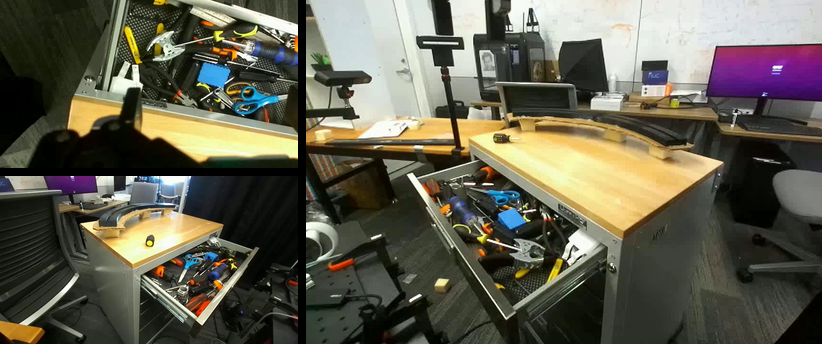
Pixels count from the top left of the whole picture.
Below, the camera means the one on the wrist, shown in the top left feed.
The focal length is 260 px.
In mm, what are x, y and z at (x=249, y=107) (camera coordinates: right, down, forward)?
(274, 63, 688)

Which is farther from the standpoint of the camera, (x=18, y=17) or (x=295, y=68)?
(x=18, y=17)

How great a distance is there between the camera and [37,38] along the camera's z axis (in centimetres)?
147.6

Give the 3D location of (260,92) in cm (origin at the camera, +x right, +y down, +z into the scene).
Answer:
(29.9, 2.3, 67.9)

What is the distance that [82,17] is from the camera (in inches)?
56.79

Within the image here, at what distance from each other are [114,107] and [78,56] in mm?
999

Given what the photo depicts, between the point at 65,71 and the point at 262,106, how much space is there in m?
1.16

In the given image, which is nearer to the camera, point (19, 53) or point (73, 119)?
point (73, 119)

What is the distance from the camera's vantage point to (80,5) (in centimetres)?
142.4

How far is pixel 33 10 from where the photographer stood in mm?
1431

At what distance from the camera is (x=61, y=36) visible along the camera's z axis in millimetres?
1474

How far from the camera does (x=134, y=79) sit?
0.63 meters

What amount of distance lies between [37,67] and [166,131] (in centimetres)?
112.5

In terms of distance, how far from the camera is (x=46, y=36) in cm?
147.4

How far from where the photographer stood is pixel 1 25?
4.773 feet

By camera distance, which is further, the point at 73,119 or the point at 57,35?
the point at 57,35

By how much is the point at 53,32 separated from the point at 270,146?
123.3cm
